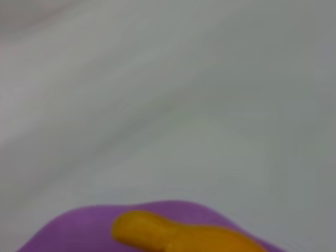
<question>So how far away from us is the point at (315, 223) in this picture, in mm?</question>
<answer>Along the camera's viewing axis, the point at (315, 223) is 371 mm out.</answer>
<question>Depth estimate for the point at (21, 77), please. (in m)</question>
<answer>The distance from the camera to the point at (21, 77) is 0.462 m.</answer>
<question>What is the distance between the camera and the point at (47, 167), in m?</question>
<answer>In camera coordinates, the point at (47, 167) has a depth of 0.399 m.</answer>
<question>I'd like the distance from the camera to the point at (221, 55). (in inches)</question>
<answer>The camera sees the point at (221, 55) at a depth of 19.0 in.</answer>
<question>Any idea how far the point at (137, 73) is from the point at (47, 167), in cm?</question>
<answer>The straight-line distance between the point at (137, 73) and the point at (47, 167) is 12.4 cm.</answer>
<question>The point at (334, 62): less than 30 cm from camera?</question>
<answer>No.</answer>
